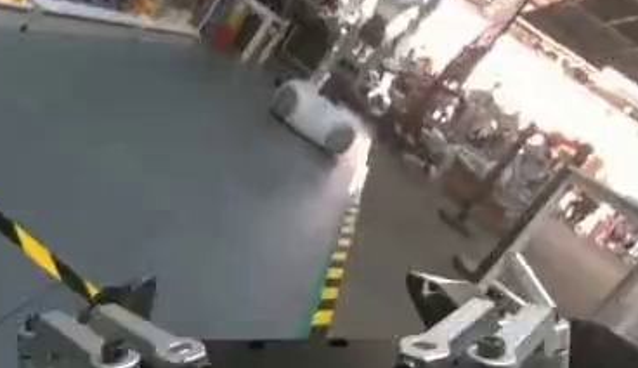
(1) What's the depth of point (2,188) in this frame? Reply in plain English.
Solution: The camera is separated from point (2,188) by 1.1 meters.
(2) Quick one: depth of point (30,219)? Reply in plain English.
Solution: The range from the camera to point (30,219) is 1.1 meters.
(3) which is deeper point (569,40) or point (75,9)
Reply in plain English.
Solution: Between point (569,40) and point (75,9), the one lying at greater depth is point (569,40).
(4) Which one's nearer, point (144,65) or point (63,285)? Reply in plain English.
Solution: Comparing point (144,65) and point (63,285), the smaller distance from the camera belongs to point (63,285).
(5) Does point (290,0) sit beyond the 10 meters mark from the camera? True or false?
Solution: false
(6) Length of the straight line joining point (30,219) and point (75,9)? Reply in plain English.
Solution: The straight-line distance between point (30,219) and point (75,9) is 1.5 meters.
